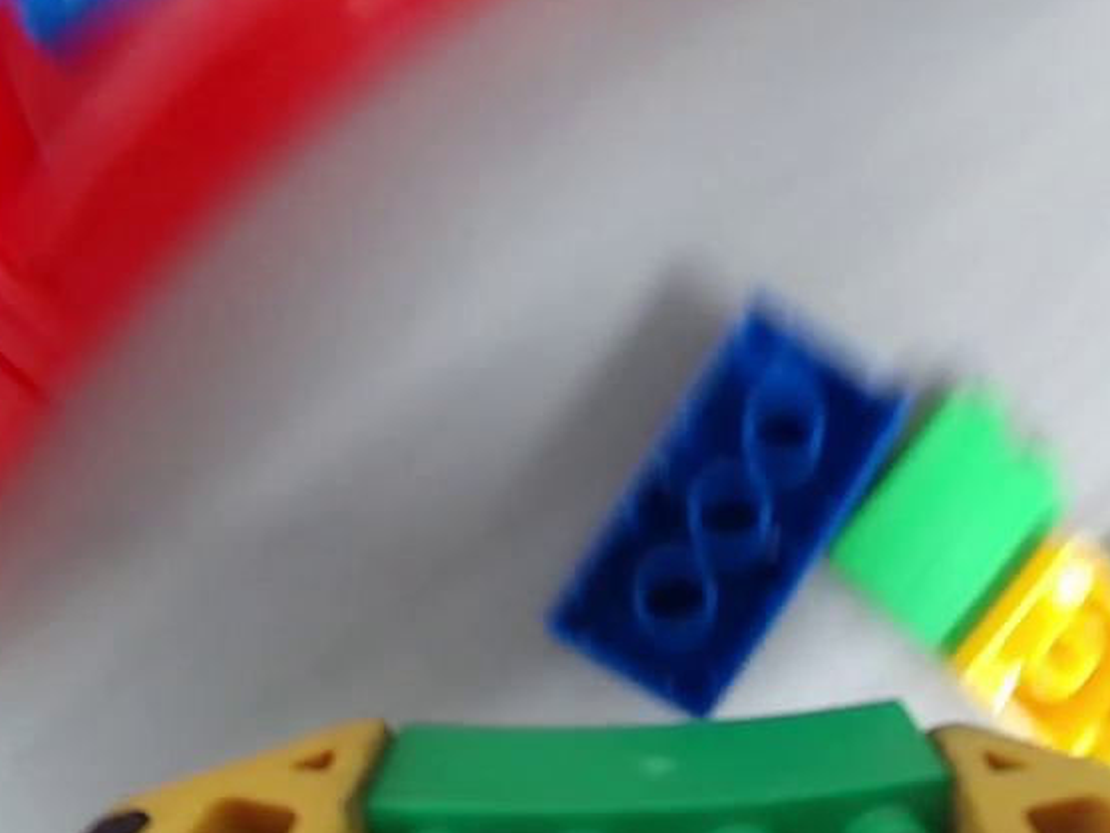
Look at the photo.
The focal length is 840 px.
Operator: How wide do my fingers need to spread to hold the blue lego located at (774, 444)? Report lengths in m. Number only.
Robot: 0.032
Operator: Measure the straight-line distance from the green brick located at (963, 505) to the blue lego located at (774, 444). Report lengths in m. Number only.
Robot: 0.037
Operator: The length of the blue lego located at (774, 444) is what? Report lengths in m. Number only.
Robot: 0.062
